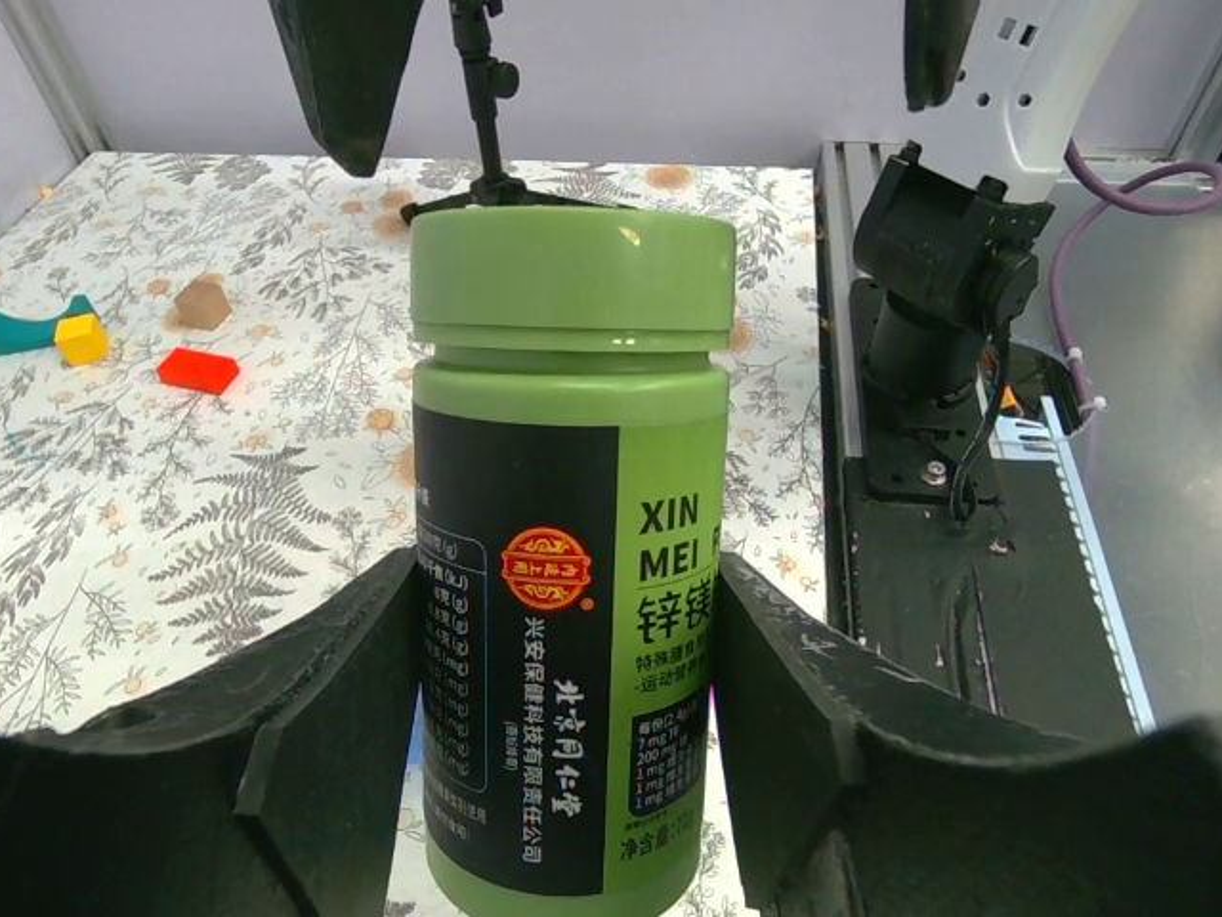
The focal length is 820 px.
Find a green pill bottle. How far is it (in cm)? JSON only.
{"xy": [569, 297], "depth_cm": 10.4}
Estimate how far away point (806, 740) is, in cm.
8.5
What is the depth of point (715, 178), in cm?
71.3
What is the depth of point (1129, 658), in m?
0.393
